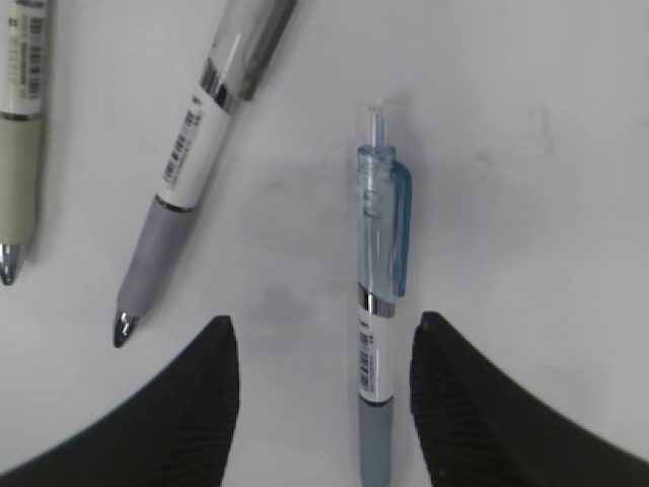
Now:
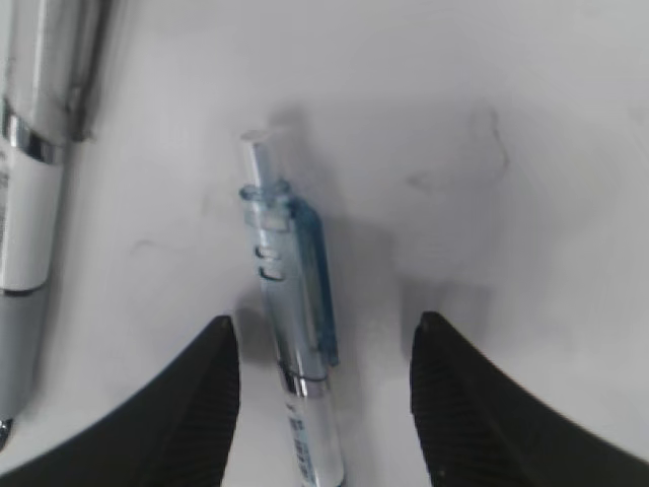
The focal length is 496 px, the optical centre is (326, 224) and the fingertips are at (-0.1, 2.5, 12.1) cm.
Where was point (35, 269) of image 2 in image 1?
[192, 193]
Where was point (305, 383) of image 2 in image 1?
[379, 303]
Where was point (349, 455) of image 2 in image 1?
[398, 377]
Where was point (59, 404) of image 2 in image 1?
[174, 313]
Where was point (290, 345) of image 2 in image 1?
[373, 271]
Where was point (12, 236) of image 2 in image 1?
[188, 164]
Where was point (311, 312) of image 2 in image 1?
[393, 248]
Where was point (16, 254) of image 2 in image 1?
[186, 178]
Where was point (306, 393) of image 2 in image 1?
[379, 312]
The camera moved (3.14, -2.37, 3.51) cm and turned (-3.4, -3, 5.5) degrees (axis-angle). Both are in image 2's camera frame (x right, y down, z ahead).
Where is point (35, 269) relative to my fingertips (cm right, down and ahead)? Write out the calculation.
In image 1: (192, 193)
Lens distortion: small
Without the rotation = (192, 193) rotated by (3.4, 3, -5.5) degrees = (215, 176)
Parallax in x = 215 - 35 = 180 px
Pixels from centre = 215 - 326 = -111 px
Depth = (focal length * move right - pixels from centre * move ahead) / parallax = (496 * 3.14 - (-111) * 3.51) / 180 = (1557.44 - (-389.61)) / 180 = 1947.05 / 180 = 10.8 cm
Right of the camera = (x - centre x) * depth / focal length = (35 - 326) * 10.8 / 496 = -6.3 cm
Down from the camera = (y - centre y) * depth / focal length = (269 - 224) * 10.8 / 496 = 1.0 cm
From the fingertips = (right, down, depth) - fingertips = (-6.3, 1.0, 10.8) - (-0.1, 2.5, 12.1) = (-6.2, -1.5, -1.3) cm
If I closed now, would that point be between the fingertips? no
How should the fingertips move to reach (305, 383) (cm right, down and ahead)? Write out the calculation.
In image 1: (379, 303)
Lens distortion: small
Without the rotation = (379, 303) rotated by (3.4, 3, -5.5) degrees = (411, 267)
Parallax in y = 267 - 383 = -116 px
Pixels from centre = 267 - 224 = 43 px
Depth = (focal length * move down - pixels from centre * move ahead) / parallax = (496 * (-2.37) - 43 * 3.51) / (-116) = (-1175.52 - 150.93) / (-116) = -1326.45 / (-116) = 11.4 cm
Right of the camera = (x - centre x) * depth / focal length = (305 - 326) * 11.4 / 496 = -0.5 cm
Down from the camera = (y - centre y) * depth / focal length = (383 - 224) * 11.4 / 496 = 3.7 cm
From the fingertips = (right, down, depth) - fingertips = (-0.5, 3.7, 11.4) - (-0.1, 2.5, 12.1) = (-0.4, 1.2, -0.7) cm
If I closed now, would that point be between the fingertips? yes
